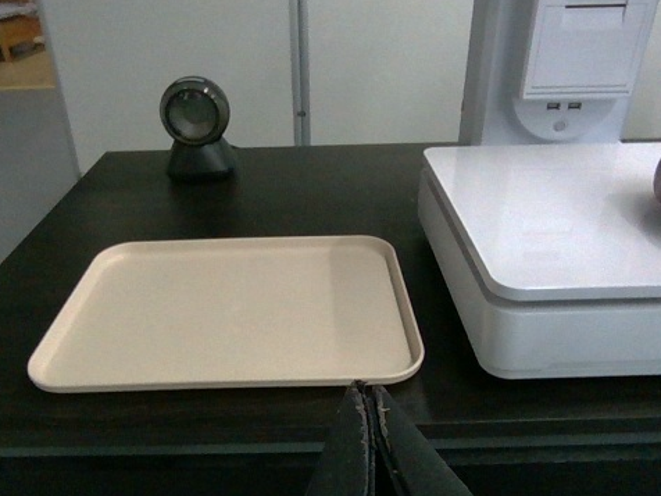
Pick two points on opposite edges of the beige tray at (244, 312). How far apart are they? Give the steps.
Actual size: about 30.6 cm
Edge pixels: (56, 317), (410, 308)
Size in the image = sqrt((410 - 56)^2 + (317 - 308)^2) = 354 px
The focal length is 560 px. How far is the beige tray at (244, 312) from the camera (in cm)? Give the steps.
Depth = focal length * actual size / size in the image = 560 * 30.6 / 354 = 48.4 cm
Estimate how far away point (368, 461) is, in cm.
7.8
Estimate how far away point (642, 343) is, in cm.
37.4
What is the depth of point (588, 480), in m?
0.399
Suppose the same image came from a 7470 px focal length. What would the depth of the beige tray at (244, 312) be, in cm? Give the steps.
Depth = focal length * actual size / size in the image = 7470 * 30.6 / 354 = 645.7 cm
